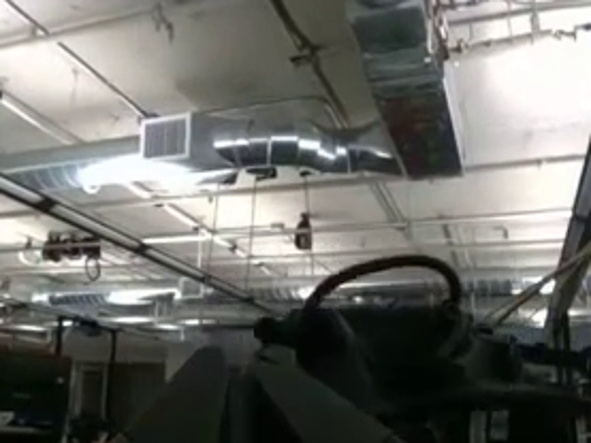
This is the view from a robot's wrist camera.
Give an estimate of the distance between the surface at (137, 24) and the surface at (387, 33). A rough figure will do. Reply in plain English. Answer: They're about 1.1 metres apart.
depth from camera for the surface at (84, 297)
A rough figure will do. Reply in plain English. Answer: It's about 4.8 metres away.
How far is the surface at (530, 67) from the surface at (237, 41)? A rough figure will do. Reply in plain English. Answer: About 1.3 metres, straight-line.
